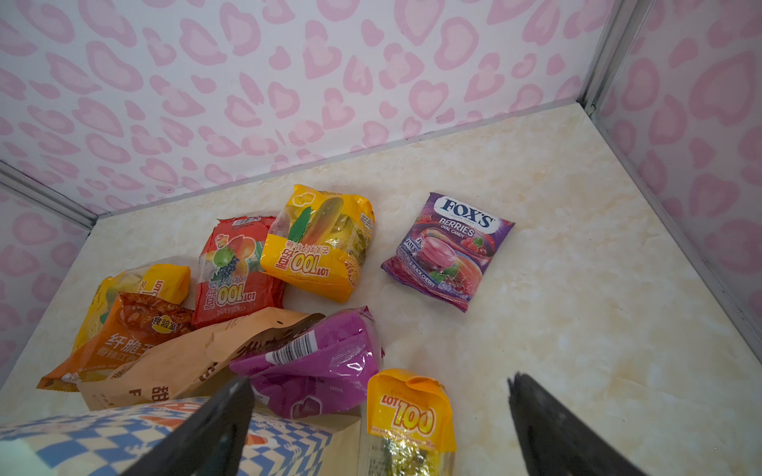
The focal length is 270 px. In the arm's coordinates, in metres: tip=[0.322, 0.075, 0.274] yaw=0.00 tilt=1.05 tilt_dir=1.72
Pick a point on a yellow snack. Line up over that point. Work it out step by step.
Yellow snack: pixel (406, 421)
Spot straight below the gripper: (420, 406)
Gap right in the image: about -0.011 m
Gap up in the image: about -0.009 m
Image right, in the arm's axes = (cos(yaw), sin(yaw)) = (cos(0.00), sin(0.00)) = (1.000, 0.000)
Image up, in the arm's axes = (-sin(yaw), cos(yaw)) = (0.000, 1.000)
Move = gap right * image right + gap up * image up = -0.011 * (1.000, 0.000) + (-0.009) * (0.000, 1.000) = (-0.011, -0.009) m
Goal = tip + move = (0.322, 0.075) + (-0.011, -0.009) = (0.311, 0.066) m
Length of the move = sqrt((-0.011)^2 + (-0.009)^2) = 0.014 m
Lined up already (within 0.02 m)? 0.014 < 0.02, so yes
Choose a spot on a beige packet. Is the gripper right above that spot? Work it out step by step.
Beige packet: pixel (185, 358)
Spot straight below the gripper: (420, 406)
Gap right in the image: about -0.277 m
Gap up in the image: about 0.050 m
Image right, in the arm's axes = (cos(yaw), sin(yaw)) = (cos(0.00), sin(0.00)) = (1.000, 0.000)
Image up, in the arm's axes = (-sin(yaw), cos(yaw)) = (0.000, 1.000)
Move = gap right * image right + gap up * image up = -0.277 * (1.000, 0.000) + 0.050 * (0.000, 1.000) = (-0.277, 0.050) m
Goal = tip + move = (0.322, 0.075) + (-0.277, 0.050) = (0.045, 0.125) m
Length of the move = sqrt((-0.277)^2 + 0.050^2) = 0.281 m
Lined up (within 0.02 m)? 0.281 >= 0.02, so no
